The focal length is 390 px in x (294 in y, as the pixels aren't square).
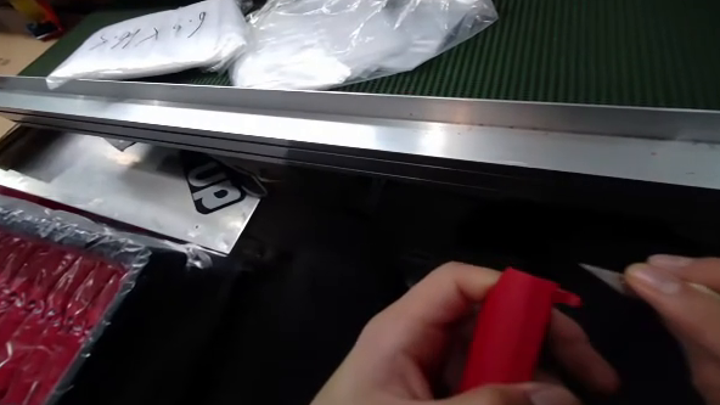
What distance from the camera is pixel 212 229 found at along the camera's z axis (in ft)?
1.979

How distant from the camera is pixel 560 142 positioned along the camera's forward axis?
258mm

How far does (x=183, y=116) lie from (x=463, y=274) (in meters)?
0.354

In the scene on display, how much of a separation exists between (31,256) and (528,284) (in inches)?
26.58

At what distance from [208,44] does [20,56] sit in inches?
27.98

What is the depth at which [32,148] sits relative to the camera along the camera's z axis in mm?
689

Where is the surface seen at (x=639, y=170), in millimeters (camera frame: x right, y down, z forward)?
(162, -28, 239)

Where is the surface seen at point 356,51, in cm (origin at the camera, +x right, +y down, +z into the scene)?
(-0.2, -18.5, 32.5)

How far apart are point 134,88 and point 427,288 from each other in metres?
0.390

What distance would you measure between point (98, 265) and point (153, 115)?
0.998 ft

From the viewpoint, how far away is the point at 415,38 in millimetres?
334

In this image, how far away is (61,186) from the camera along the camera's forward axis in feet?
2.202

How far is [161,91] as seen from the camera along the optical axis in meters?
0.356

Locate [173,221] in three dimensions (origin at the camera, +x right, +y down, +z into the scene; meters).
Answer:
(-0.293, 0.034, 0.619)

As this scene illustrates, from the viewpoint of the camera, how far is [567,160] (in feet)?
0.826

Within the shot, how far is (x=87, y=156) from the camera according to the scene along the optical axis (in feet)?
2.260

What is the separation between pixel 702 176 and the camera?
22.9 cm
